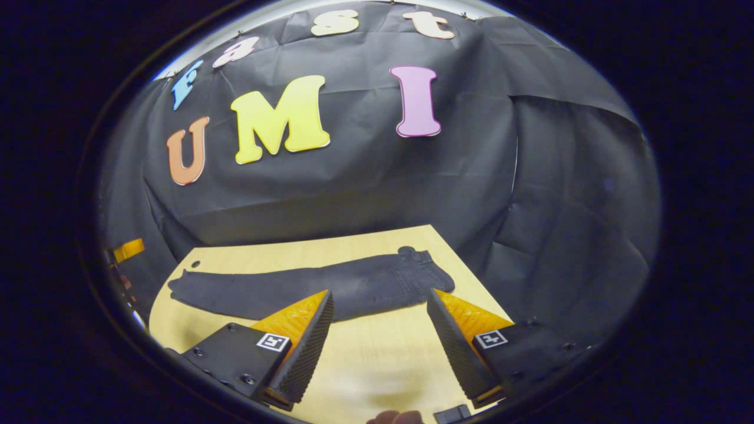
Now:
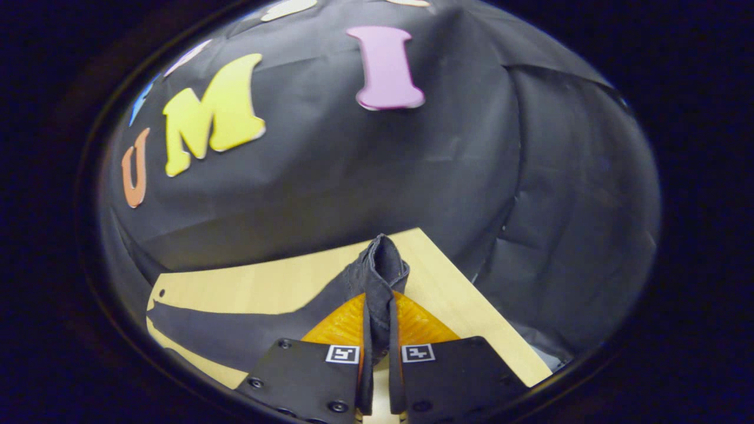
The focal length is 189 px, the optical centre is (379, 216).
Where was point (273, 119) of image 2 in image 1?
[335, 134]
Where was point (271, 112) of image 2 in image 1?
[334, 129]
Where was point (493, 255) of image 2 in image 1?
[489, 256]
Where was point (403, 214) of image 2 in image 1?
[418, 213]
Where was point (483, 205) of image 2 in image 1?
[481, 211]
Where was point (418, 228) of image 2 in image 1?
[430, 226]
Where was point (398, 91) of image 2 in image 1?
[423, 124]
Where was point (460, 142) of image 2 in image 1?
[465, 162]
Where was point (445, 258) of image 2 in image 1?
[445, 244]
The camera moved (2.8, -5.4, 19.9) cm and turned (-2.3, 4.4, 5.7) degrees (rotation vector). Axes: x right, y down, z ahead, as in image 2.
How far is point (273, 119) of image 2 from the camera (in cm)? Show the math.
Match in image 1: (335, 134)
Lens distortion: too large to triangulate
Estimated depth ≈ 31.5 cm
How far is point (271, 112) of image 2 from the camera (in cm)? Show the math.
Match in image 1: (334, 129)
Lens distortion: too large to triangulate
Estimated depth ≈ 30.5 cm
